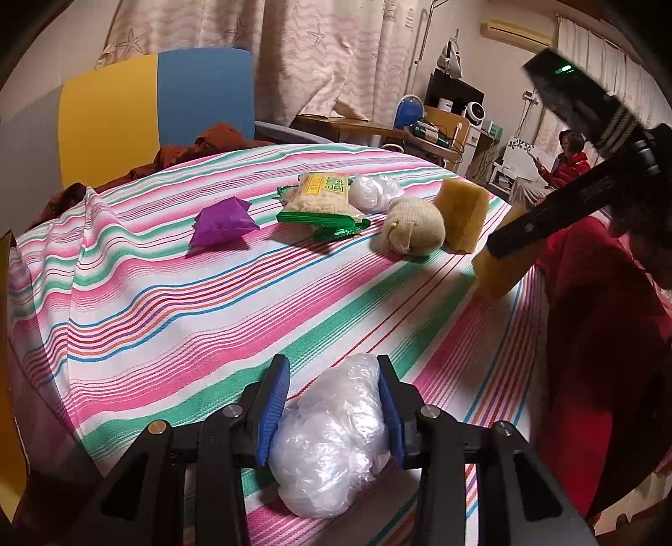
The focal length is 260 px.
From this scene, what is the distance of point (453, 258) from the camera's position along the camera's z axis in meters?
0.237

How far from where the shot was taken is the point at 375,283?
0.191 metres

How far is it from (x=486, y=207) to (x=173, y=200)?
34.6 centimetres

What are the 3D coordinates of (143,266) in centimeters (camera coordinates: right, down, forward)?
(-13.5, -2.0, 15.1)

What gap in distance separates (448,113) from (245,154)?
204.8 cm

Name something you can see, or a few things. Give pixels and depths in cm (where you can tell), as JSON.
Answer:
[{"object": "striped tablecloth", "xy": [168, 303], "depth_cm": 13.6}, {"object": "sponge", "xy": [500, 269], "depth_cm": 16.1}, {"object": "seated person", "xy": [571, 160]}, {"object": "rolled cream sock", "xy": [414, 227], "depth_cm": 20.3}, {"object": "purple pouch", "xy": [223, 223], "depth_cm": 18.6}, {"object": "green-and-yellow snack pack", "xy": [324, 202], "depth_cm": 20.1}]

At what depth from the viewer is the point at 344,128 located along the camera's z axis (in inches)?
32.45

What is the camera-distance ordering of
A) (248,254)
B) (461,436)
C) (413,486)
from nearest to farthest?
(461,436)
(413,486)
(248,254)

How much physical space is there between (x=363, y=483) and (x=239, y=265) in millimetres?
162

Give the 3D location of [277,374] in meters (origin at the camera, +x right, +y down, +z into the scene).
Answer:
(-0.021, 0.033, 0.099)

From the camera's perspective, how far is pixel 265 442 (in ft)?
0.234

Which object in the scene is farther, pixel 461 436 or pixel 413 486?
pixel 413 486

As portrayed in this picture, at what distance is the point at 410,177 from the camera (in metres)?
0.450

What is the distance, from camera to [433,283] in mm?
201

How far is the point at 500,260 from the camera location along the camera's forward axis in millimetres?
158

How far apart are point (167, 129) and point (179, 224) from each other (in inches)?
28.67

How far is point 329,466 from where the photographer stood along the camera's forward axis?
6.9 centimetres

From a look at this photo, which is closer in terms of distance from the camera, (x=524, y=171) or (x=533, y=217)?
(x=533, y=217)
